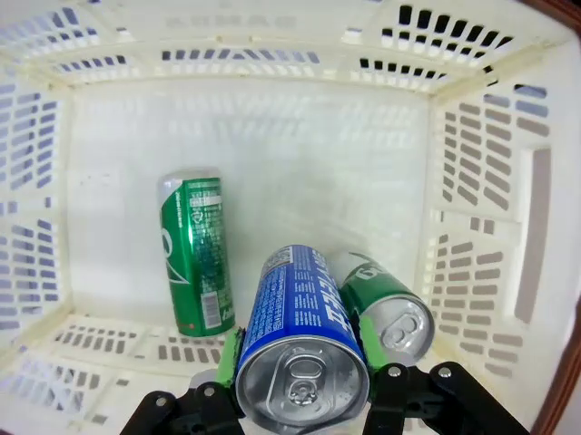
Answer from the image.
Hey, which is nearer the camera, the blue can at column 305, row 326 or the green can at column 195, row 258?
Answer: The blue can
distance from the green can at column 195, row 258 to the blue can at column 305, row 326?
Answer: About 15.7 cm
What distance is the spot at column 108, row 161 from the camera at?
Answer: About 27.6 cm
